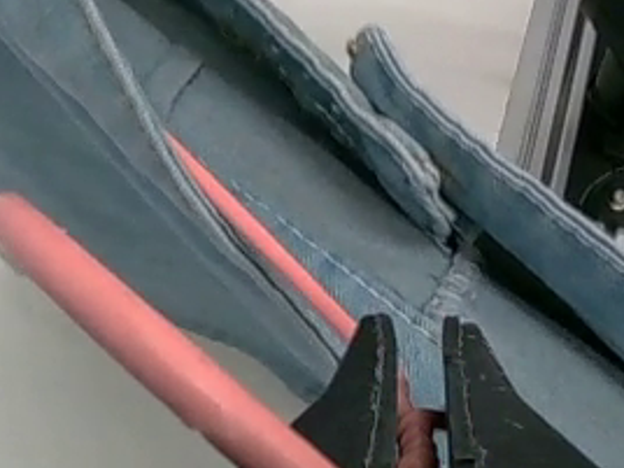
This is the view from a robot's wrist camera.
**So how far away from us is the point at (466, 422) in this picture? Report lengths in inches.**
3.8

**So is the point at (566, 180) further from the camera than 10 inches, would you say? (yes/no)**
yes

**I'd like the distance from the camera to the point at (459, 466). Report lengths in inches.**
3.5

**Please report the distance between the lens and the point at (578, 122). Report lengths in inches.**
24.6

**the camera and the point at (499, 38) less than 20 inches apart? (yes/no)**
no

